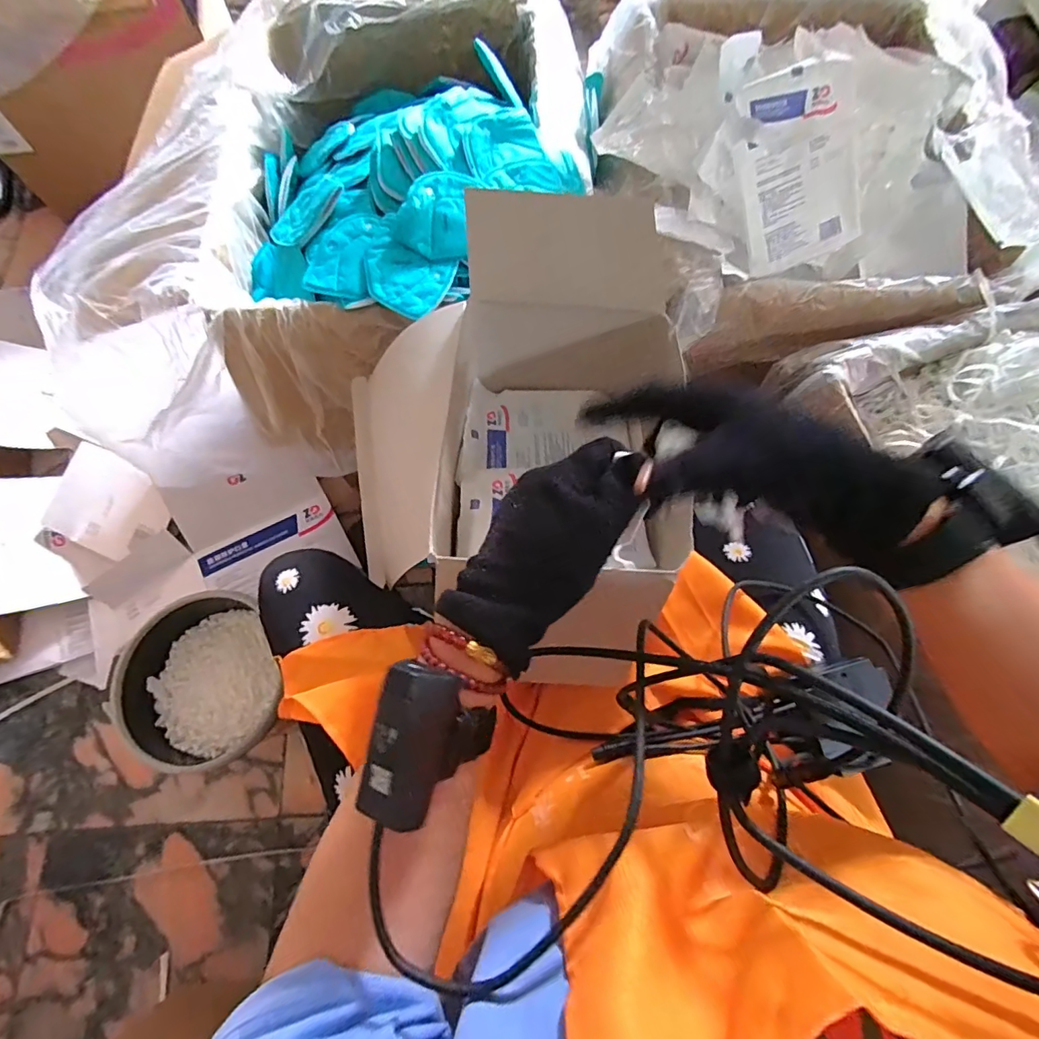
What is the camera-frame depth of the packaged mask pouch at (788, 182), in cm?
56.7
